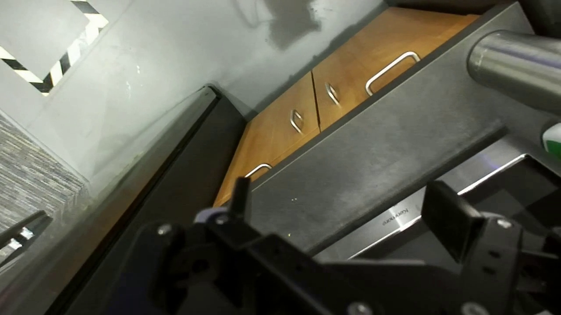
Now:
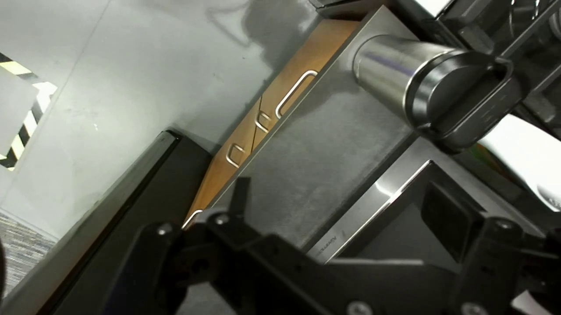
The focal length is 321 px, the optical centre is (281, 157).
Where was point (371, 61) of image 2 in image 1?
[502, 53]
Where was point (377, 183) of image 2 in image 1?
[457, 169]
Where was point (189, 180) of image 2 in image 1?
[227, 138]
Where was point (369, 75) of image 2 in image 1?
[502, 66]
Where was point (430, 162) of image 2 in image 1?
[526, 156]
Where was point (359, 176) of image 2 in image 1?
[438, 159]
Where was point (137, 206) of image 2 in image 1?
[187, 152]
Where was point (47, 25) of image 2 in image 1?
out of view
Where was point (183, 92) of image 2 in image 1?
[232, 52]
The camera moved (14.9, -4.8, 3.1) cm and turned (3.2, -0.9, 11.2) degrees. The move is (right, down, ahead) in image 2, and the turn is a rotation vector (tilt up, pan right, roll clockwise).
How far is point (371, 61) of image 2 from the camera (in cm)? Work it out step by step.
In image 1: (502, 53)
Lens distortion: small
With the camera's turn undone = (502, 53) rotated by (-3.2, 0.9, -11.2) degrees = (482, 31)
Shift in x = 482 - 371 = 111 px
Pixels from centre = 482 - 281 = 201 px
Depth = (focal length * move right - pixels from centre * move ahead) / shift = (321 * 14.9 - 201 * 3.1) / 111 = (4782.9 - 623.1) / 111 = 4159.8 / 111 = 37.5 cm
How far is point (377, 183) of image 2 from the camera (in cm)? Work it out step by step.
In image 1: (457, 169)
Lens distortion: small
With the camera's turn undone = (457, 169) rotated by (-3.2, 0.9, -11.2) degrees = (464, 152)
Shift in x = 464 - 377 = 87 px
Pixels from centre = 464 - 281 = 183 px
Depth = (focal length * move right - pixels from centre * move ahead) / shift = (321 * 14.9 - 183 * 3.1) / 87 = (4782.9 - 567.3) / 87 = 4215.6 / 87 = 48.5 cm
